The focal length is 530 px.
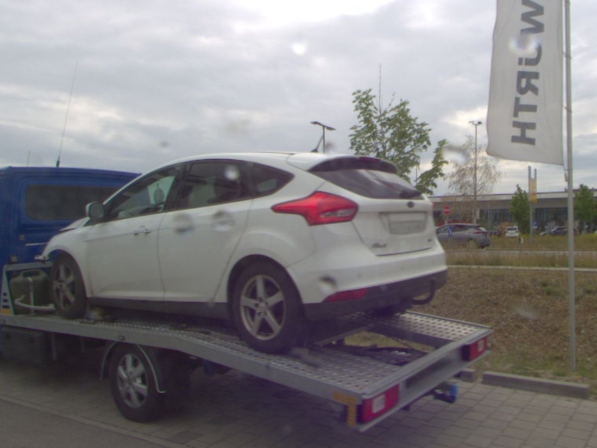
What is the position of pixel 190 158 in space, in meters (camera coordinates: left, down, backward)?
(0.89, -0.53, -4.66)

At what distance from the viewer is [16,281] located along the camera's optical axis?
5.99m

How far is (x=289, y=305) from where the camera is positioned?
361 cm

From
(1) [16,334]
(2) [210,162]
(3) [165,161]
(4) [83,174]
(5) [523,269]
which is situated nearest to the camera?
(2) [210,162]

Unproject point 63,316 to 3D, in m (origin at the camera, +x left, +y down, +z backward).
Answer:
(2.32, 0.89, -5.66)

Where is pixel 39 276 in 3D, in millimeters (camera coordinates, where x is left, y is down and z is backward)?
(2737, 545, -6094)

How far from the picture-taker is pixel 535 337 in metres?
10.6

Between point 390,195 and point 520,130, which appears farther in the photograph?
point 520,130

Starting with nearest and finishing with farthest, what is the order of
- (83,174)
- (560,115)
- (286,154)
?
(286,154), (83,174), (560,115)

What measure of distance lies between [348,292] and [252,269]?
2.61ft

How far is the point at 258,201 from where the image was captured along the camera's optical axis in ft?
12.9

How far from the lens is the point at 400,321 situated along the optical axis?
478 cm

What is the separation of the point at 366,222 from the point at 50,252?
3.50 m

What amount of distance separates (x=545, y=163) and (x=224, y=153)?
23.2ft

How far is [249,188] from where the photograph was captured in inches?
154

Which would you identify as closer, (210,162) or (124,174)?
(210,162)

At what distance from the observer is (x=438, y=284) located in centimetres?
385

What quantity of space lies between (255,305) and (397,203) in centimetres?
123

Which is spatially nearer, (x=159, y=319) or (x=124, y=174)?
(x=159, y=319)

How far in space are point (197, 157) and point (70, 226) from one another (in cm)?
284

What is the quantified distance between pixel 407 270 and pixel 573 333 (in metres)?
8.58

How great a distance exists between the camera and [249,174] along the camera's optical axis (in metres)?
4.03

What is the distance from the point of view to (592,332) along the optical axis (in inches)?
403
